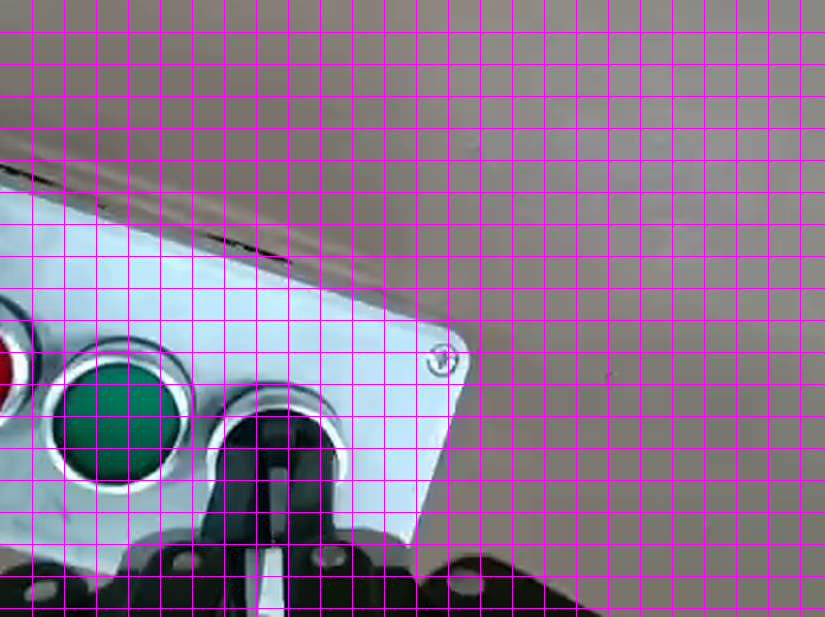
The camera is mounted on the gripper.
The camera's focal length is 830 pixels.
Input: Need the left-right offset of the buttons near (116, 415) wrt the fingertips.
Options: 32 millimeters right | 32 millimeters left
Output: 32 millimeters left
